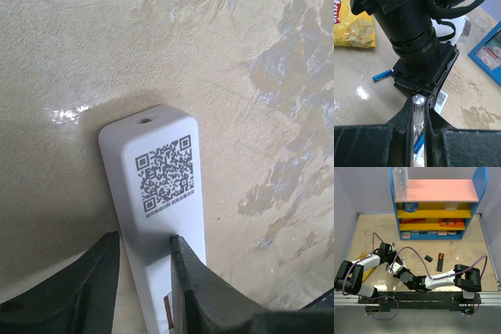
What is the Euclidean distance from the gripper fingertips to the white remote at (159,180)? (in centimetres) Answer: 3.6cm.
